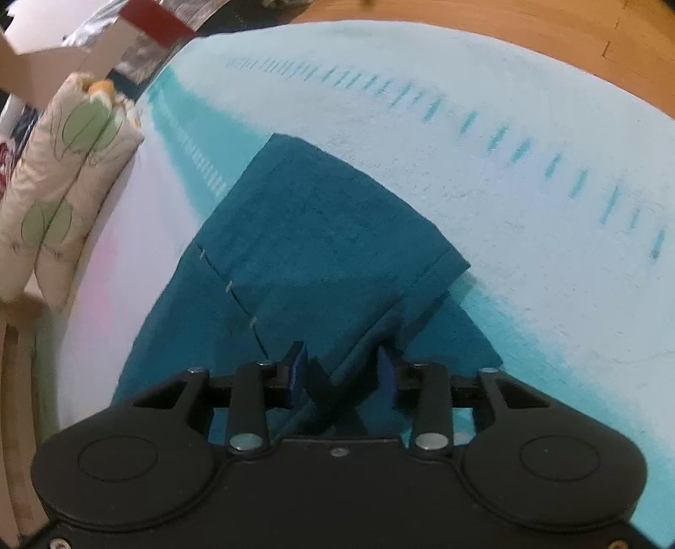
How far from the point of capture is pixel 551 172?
0.140 metres

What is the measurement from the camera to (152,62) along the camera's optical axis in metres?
0.884

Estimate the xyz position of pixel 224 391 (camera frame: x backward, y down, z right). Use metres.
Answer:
(-0.087, 0.032, -0.036)

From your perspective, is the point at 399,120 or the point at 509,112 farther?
the point at 399,120

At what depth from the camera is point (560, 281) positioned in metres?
0.129

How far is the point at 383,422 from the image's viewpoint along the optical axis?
0.450 feet

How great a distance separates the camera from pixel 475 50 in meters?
0.184

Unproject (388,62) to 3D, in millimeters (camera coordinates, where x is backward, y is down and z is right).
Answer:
(-226, -192, 38)

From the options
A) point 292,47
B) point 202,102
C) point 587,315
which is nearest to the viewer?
point 587,315

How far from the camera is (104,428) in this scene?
0.166ft

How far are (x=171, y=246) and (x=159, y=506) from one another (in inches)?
13.15

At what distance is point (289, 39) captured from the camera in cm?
33.3

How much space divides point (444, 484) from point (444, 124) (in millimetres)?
201

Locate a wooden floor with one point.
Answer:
(506,25)

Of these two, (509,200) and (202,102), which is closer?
(509,200)

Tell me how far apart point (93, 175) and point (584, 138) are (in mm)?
809

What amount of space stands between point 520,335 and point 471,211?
0.072 meters

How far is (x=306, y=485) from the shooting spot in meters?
0.047

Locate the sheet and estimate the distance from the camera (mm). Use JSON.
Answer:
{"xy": [506, 168], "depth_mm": 155}

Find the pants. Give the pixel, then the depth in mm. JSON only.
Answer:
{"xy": [337, 236], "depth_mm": 169}
